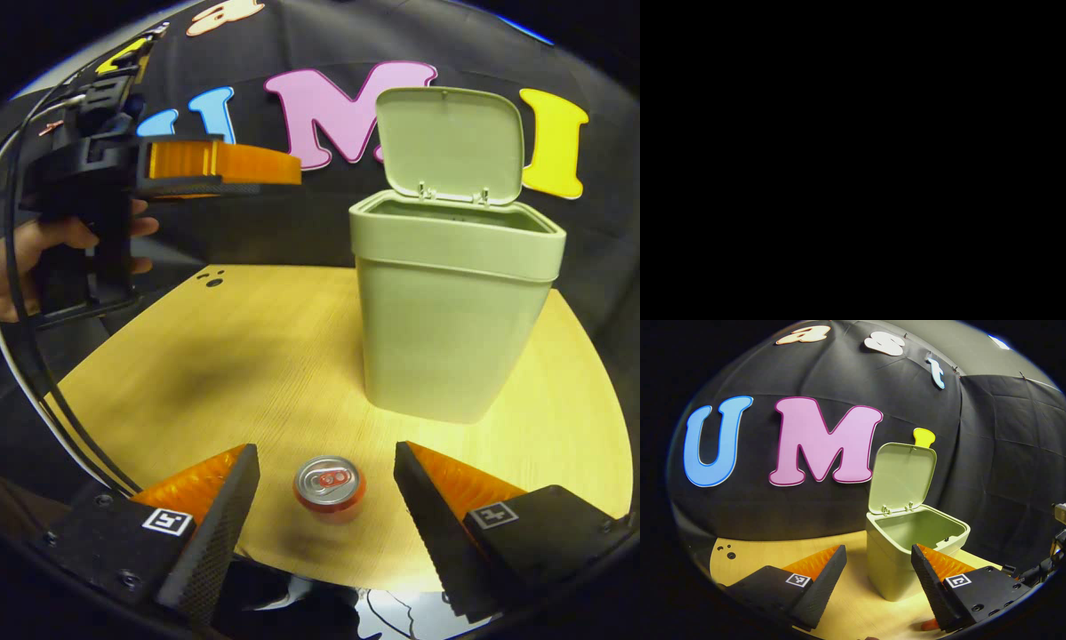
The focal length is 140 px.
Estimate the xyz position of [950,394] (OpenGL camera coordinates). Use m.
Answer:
(0.543, 0.594, -0.549)

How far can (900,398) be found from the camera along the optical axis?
0.46 metres

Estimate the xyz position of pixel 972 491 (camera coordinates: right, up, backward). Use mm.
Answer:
(724, -71, -648)

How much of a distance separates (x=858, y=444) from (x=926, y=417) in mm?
377

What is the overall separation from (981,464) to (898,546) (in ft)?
2.73

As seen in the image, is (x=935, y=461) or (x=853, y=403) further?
(x=853, y=403)

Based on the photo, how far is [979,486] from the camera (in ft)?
2.00

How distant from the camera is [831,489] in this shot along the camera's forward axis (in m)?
0.49

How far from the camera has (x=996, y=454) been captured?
504 millimetres

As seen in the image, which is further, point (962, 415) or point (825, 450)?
point (962, 415)

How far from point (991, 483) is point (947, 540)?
0.73 metres

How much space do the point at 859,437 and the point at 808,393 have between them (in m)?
0.24

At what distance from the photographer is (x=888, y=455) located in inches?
11.85

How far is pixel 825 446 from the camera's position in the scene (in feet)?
1.38

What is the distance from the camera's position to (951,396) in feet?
1.82

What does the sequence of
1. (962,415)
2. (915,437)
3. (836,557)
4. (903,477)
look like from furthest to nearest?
(962,415)
(915,437)
(903,477)
(836,557)

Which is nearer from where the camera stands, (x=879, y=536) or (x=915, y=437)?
(x=879, y=536)

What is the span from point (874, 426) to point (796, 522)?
0.48m

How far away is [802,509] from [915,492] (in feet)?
1.24

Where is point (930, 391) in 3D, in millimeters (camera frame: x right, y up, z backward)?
(350, 502, -494)

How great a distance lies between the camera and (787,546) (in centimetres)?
50.5

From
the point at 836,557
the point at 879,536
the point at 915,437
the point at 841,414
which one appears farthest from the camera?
the point at 915,437

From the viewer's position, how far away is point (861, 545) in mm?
557
